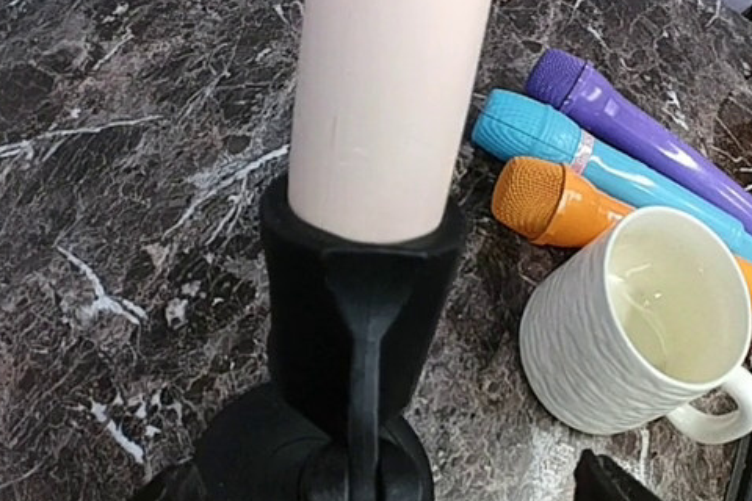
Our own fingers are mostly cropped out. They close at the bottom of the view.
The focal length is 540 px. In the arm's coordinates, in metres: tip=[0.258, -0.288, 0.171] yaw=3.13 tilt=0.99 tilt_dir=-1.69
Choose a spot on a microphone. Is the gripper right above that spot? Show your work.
Microphone: at (566, 82)
Spot straight below the gripper: (390, 494)
Error right in the image: about 0.141 m
Error up in the image: about 0.244 m
Image right, in the arm's axes = (cos(yaw), sin(yaw)) = (cos(3.13), sin(3.13)) = (-1.000, 0.012)
Image up, in the arm's axes = (-sin(yaw), cos(yaw)) = (-0.012, -1.000)
Move = error right * image right + error up * image up = 0.141 * (-1.000, 0.012) + 0.244 * (-0.012, -1.000) = (-0.144, -0.242) m
New position = tip + move = (0.258, -0.288) + (-0.144, -0.242) = (0.114, -0.530) m
Length of the move = sqrt((-0.144)^2 + (-0.242)^2) = 0.282 m
Lined up (within 0.02 m)? 0.282 >= 0.02, so no
